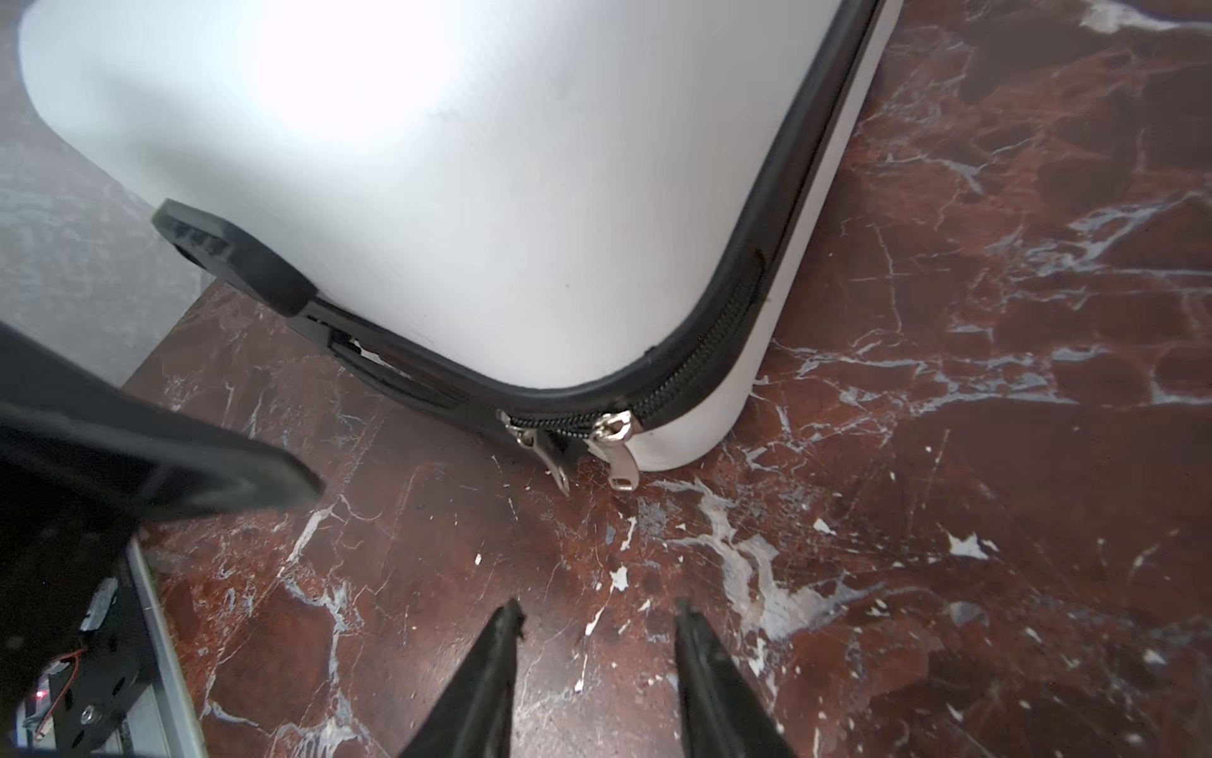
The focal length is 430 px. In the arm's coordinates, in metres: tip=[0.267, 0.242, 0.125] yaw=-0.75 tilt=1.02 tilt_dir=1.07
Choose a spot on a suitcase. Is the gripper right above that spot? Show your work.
Suitcase: at (515, 196)
Where the gripper would land: (683, 629)
Offset right in the picture ≈ 0.011 m (measured parallel to the ground, though from here the point appears left of the landing spot)
Offset up in the picture ≈ 0.059 m
Picture right, in the arm's axes = (cos(yaw), sin(yaw)) = (cos(-0.75), sin(-0.75)) = (0.732, -0.682)
Picture up, in the arm's axes = (-sin(yaw), cos(yaw)) = (0.682, 0.732)
Move = offset right * picture right + offset up * picture up = 0.011 * (0.732, -0.682) + 0.059 * (0.682, 0.732) = (0.048, 0.036) m
Goal = tip + move = (0.267, 0.242) + (0.048, 0.036) = (0.315, 0.278) m
Length of the move = sqrt(0.048^2 + 0.036^2) = 0.060 m
Lined up (within 0.02 m)? 0.060 >= 0.02, so no
